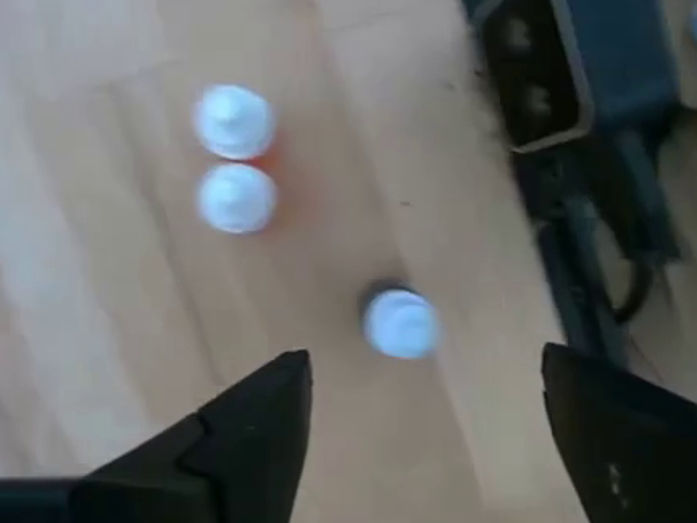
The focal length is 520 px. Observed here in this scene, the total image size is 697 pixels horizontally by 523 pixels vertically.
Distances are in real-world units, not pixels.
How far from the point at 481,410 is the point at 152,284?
0.115 metres

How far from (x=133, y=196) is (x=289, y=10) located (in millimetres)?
75

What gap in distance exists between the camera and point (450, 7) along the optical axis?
0.167m

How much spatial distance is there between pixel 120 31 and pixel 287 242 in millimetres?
80

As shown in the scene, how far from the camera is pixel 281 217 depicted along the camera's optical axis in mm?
167

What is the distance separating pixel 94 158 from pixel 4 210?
0.031 metres

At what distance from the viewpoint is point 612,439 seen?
0.078 meters

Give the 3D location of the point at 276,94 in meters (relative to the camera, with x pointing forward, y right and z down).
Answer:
(0.164, -0.022, -0.052)

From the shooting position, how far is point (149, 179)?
0.163 meters

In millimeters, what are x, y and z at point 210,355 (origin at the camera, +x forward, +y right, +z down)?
(168, -44, 30)

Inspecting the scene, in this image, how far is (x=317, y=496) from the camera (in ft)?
0.567

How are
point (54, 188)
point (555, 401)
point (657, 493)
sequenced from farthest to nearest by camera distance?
point (54, 188), point (555, 401), point (657, 493)

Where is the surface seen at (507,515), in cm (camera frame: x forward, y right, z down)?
(17.9, 5.6, 8.9)

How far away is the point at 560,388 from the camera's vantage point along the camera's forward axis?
95 mm

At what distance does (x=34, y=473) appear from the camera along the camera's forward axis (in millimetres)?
166

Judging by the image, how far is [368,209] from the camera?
6.63 inches

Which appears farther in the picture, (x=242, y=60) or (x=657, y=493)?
(x=242, y=60)

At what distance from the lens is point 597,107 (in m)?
0.119

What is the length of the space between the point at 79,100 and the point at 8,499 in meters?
0.150

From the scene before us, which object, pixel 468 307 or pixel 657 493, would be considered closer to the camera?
pixel 657 493

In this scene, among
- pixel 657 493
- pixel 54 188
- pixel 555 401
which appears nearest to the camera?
pixel 657 493

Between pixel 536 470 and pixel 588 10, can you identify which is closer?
pixel 588 10

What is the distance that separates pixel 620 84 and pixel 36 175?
6.41 inches
